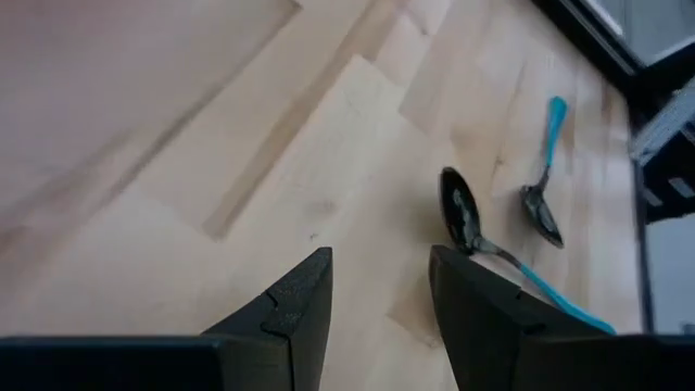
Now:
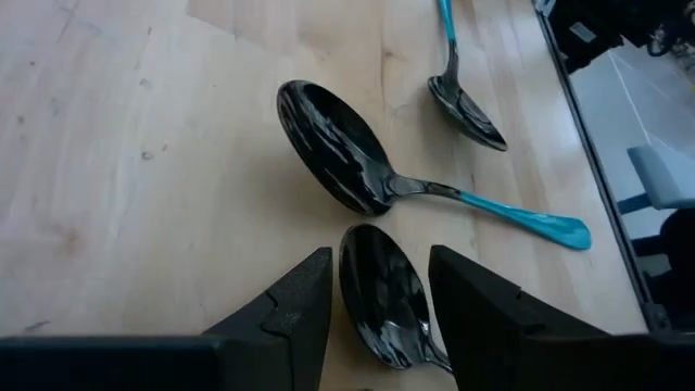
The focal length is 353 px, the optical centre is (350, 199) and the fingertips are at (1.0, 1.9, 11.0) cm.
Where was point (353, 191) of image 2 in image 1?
[457, 235]
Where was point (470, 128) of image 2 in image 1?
[540, 226]
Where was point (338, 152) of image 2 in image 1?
[458, 210]
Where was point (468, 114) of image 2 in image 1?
[542, 217]
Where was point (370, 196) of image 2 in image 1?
[464, 242]
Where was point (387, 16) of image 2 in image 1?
[506, 137]
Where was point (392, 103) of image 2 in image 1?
[493, 193]
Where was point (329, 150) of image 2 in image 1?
[455, 208]
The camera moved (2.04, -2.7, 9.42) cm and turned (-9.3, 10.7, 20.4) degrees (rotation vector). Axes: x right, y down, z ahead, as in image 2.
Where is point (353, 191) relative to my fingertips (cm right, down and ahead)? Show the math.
Match in image 1: (457, 235)
Lens distortion: small
Corrected for the turn = (457, 235) rotated by (9.3, -10.7, -20.4) degrees = (385, 151)
Disparity in y = 151 - 191 = -40 px
Pixels from centre = 151 - 199 = -48 px
Depth = (focal length × move down - pixels from centre × move ahead) / disparity = (353 × (-2.7) - (-48) × 9.42) / (-40) = (-953.1 - (-452.16)) / (-40) = -500.94 / (-40) = 12.5 cm
Right of the camera = (x - centre x) × depth / focal length = (353 - 350) × 12.5 / 353 = 0.1 cm
Down from the camera = (y - centre y) × depth / focal length = (191 - 199) × 12.5 / 353 = -0.3 cm
From the fingertips = (right, down, depth) - fingertips = (0.1, -0.3, 12.5) - (1.0, 1.9, 11.0) = (-0.9, -2.2, 1.5) cm
Between the fingers? no
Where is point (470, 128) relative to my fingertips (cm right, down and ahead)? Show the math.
Match in image 1: (540, 226)
Lens distortion: small, but the point shifts too little to triangulate reliably
Estimated depth ≈ 16.4 cm
Right of the camera = (x - centre x) × depth / focal length = (470 - 350) × 16.4 / 353 = 5.6 cm
Down from the camera = (y - centre y) × depth / focal length = (128 - 199) × 16.4 / 353 = -3.3 cm
From the fingertips = (right, down, depth) - fingertips = (5.6, -3.3, 16.4) - (1.0, 1.9, 11.0) = (4.6, -5.2, 5.4) cm
Between the fingers? no
